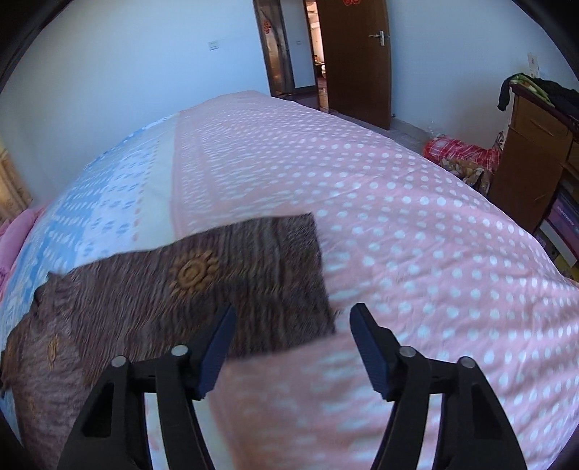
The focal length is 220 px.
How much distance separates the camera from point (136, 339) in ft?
0.515

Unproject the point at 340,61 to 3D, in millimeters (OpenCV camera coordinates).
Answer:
(514, -1995, 1689)

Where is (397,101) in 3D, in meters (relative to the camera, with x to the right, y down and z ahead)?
(0.947, -1.335, 1.517)

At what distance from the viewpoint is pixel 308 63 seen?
290.3 centimetres

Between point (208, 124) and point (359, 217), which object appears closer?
point (359, 217)

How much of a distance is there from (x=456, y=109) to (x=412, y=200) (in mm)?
1678

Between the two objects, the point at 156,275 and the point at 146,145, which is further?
the point at 146,145

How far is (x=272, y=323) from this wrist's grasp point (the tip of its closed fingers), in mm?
32

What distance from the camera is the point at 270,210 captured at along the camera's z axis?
0.777 feet

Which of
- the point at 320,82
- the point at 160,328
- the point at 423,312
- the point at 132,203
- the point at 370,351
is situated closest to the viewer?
the point at 370,351

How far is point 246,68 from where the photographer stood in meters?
1.521

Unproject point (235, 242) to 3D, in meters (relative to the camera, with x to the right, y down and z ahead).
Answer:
(-0.055, -0.006, 0.210)

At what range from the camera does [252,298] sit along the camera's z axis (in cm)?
16.7

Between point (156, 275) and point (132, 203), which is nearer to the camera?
point (156, 275)

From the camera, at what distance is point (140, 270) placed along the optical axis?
0.212 meters

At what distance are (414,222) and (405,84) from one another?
1.965 meters

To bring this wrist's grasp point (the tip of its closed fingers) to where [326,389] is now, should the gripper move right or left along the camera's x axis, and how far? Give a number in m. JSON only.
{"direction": "right", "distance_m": 0.020}

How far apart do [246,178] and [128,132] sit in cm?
206.4

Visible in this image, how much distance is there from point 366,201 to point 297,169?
11.0 cm

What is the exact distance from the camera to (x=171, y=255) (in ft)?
0.717

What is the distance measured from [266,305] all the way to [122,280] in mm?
188

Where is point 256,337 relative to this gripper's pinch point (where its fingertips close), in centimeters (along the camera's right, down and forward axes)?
(-2.6, 2.6, 1.9)

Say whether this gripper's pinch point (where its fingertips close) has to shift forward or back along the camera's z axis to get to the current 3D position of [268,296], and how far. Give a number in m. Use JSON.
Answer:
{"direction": "forward", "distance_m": 0.036}

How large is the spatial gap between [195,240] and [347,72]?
8.110 ft

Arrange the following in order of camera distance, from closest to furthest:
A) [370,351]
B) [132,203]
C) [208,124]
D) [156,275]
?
1. [370,351]
2. [156,275]
3. [132,203]
4. [208,124]

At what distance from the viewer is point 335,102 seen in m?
2.189

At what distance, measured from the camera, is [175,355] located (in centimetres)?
6.7
